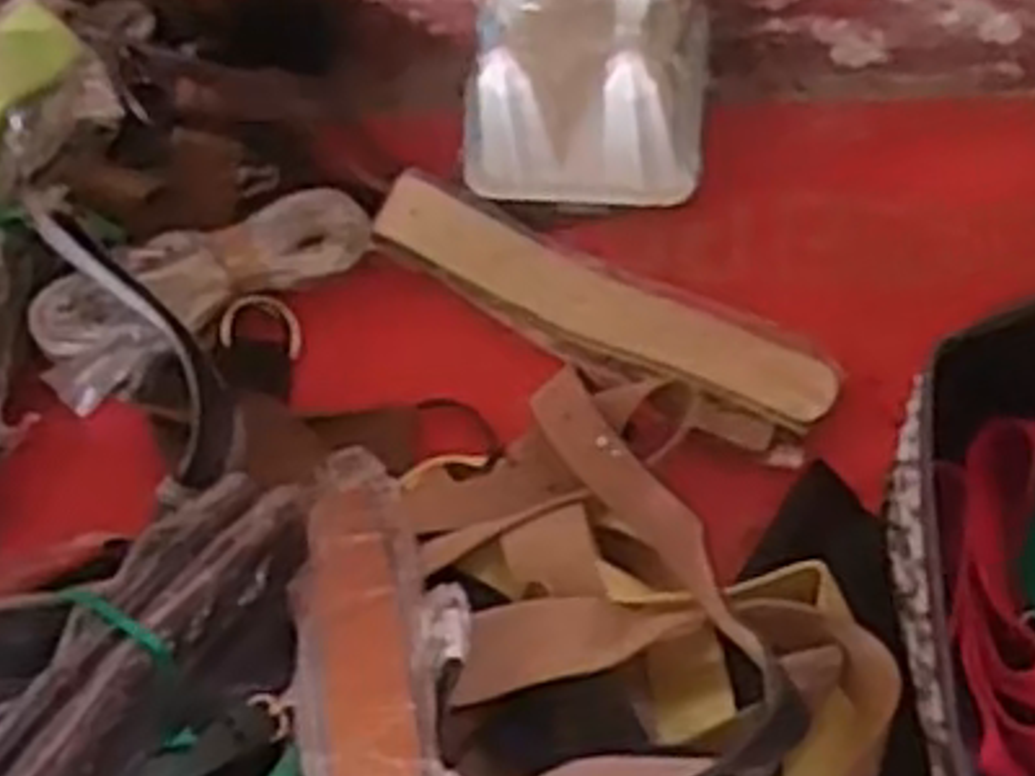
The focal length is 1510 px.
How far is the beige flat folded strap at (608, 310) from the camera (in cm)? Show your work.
Edge pixels: (381, 203), (818, 421)
Actual size ≈ 25.0 cm
Apparent size = √((818 − 381)² + (421 − 203)²) = 488 px
Distance = focal length × actual size ÷ apparent size = 1510 × 25.0 ÷ 488 = 77.4 cm
